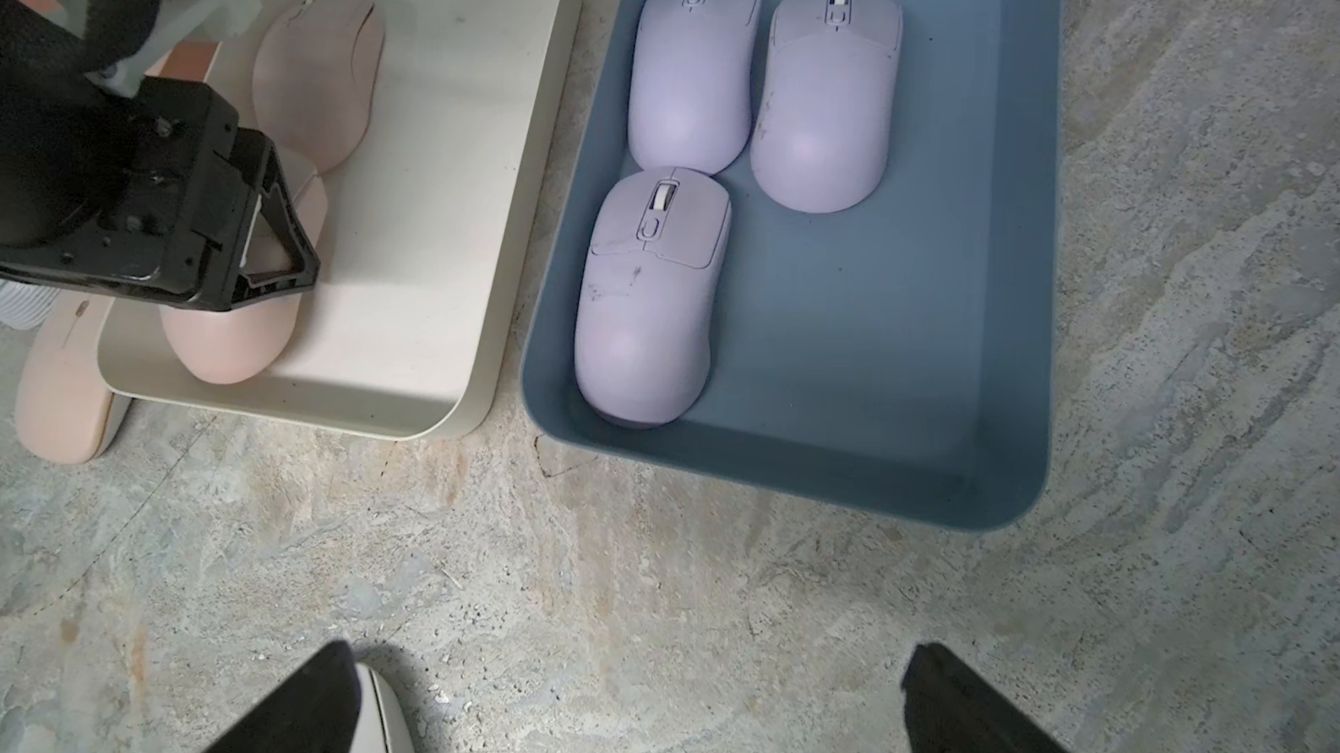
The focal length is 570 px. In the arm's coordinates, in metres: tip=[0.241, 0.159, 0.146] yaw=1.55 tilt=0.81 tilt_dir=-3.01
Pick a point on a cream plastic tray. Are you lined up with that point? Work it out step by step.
Cream plastic tray: at (432, 203)
Going straight down, the gripper lands at: (681, 617)
Offset right in the picture ~ -0.127 m
Offset up in the picture ~ 0.187 m
Picture right, in the arm's axes = (cos(yaw), sin(yaw)) = (cos(1.55), sin(1.55)) = (0.021, 1.000)
Picture up, in the arm's axes = (-sin(yaw), cos(yaw)) = (-1.000, 0.021)
Move = offset right * picture right + offset up * picture up = -0.127 * (0.021, 1.000) + 0.187 * (-1.000, 0.021) = (-0.190, -0.123) m
Target = tip + move = (0.241, 0.159) + (-0.190, -0.123) = (0.051, 0.036) m
Length of the move = sqrt((-0.190)**2 + (-0.123)**2) = 0.226 m
Lined up (within 0.02 m)? 0.226 >= 0.02, so no
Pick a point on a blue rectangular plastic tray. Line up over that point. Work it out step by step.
Blue rectangular plastic tray: at (1010, 381)
Going straight down, the gripper lands at: (681, 617)
Offset right in the picture ~ 0.128 m
Offset up in the picture ~ 0.081 m
Picture right, in the arm's axes = (cos(yaw), sin(yaw)) = (cos(1.55), sin(1.55)) = (0.021, 1.000)
Picture up, in the arm's axes = (-sin(yaw), cos(yaw)) = (-1.000, 0.021)
Move = offset right * picture right + offset up * picture up = 0.128 * (0.021, 1.000) + 0.081 * (-1.000, 0.021) = (-0.078, 0.130) m
Target = tip + move = (0.241, 0.159) + (-0.078, 0.130) = (0.163, 0.289) m
Length of the move = sqrt((-0.078)**2 + 0.130**2) = 0.152 m
Lined up before the move (within 0.02 m)? 0.152 >= 0.02, so no
